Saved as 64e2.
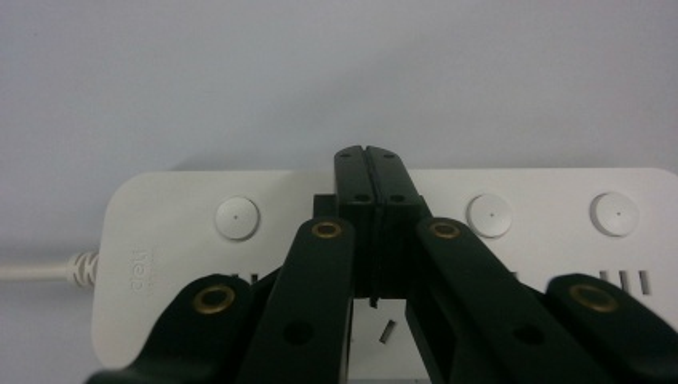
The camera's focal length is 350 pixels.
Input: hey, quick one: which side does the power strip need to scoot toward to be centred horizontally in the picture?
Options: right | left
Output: right
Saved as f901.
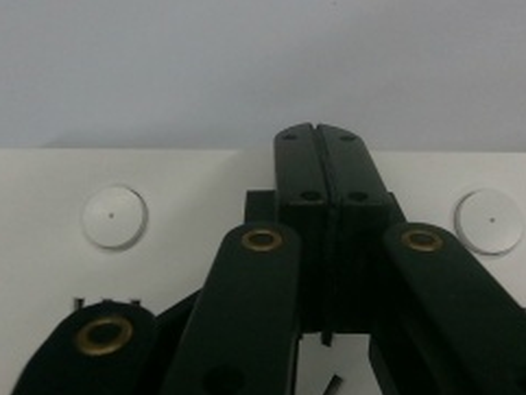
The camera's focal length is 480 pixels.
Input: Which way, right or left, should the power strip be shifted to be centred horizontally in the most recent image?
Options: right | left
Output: right
